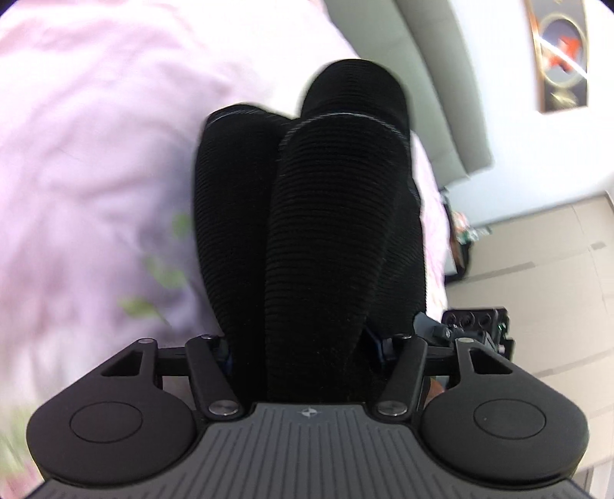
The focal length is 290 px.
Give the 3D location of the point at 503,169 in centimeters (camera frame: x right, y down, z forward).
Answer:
(135.4, -57.3, 155.9)

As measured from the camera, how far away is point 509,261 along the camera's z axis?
1892 millimetres

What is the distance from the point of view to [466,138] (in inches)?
50.96

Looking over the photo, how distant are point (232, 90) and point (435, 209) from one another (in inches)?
44.35

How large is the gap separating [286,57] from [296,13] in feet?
0.773

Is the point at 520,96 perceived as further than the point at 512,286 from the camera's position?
No

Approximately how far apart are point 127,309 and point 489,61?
1651 mm

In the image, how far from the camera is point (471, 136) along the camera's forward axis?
4.206ft

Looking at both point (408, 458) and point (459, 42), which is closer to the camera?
point (408, 458)

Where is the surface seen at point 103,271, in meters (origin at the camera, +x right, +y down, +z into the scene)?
(-0.114, 0.010, 0.130)

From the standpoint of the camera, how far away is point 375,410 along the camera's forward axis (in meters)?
0.061

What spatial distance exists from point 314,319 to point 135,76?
20.9 centimetres

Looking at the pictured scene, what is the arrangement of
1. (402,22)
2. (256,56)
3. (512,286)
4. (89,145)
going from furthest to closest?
(512,286) > (402,22) > (256,56) > (89,145)

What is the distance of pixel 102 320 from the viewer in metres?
0.124

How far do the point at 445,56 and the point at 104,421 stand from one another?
4.656 feet

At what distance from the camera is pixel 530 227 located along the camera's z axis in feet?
6.133

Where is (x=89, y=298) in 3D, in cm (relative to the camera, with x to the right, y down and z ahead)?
(-11.6, 2.4, 11.9)

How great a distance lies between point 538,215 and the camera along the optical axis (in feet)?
6.048

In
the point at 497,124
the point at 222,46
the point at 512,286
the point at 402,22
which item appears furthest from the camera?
the point at 512,286

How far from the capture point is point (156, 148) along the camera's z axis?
17.0 centimetres

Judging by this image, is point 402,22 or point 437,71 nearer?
point 402,22

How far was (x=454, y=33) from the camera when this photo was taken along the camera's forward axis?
83.2 centimetres

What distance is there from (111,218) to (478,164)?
1821mm
